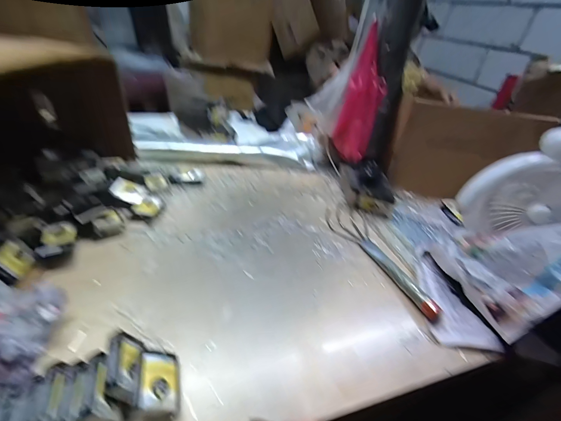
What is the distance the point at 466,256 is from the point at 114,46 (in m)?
2.409

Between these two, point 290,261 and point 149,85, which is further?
point 149,85

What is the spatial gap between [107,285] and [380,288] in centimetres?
50.7

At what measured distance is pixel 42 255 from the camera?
19.99 inches

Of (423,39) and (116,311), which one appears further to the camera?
(423,39)

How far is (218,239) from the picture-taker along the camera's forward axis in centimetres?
61.1

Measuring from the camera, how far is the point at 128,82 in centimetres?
207.0

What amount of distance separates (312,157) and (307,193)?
18.0cm

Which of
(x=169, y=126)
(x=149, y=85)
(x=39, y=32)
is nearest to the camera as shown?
(x=169, y=126)

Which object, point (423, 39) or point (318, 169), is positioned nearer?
point (318, 169)

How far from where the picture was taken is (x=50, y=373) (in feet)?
1.081

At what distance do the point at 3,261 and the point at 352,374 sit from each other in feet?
1.917

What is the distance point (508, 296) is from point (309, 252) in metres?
0.347

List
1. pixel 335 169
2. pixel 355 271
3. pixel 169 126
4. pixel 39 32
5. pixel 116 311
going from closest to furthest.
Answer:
pixel 116 311 < pixel 355 271 < pixel 335 169 < pixel 169 126 < pixel 39 32

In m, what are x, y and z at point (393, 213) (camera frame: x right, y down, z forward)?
(0.304, 0.008, 0.758)

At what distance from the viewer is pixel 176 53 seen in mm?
2133

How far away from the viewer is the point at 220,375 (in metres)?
0.392

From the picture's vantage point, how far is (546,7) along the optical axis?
1.312m

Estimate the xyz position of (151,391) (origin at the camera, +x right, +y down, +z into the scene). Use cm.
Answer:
(-15.5, 21.7, 33.6)

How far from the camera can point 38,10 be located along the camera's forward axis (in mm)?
1554

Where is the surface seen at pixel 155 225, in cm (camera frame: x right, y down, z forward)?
(-27.9, 3.4, 62.4)

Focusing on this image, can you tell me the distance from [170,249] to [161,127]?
0.619m

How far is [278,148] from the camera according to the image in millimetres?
896
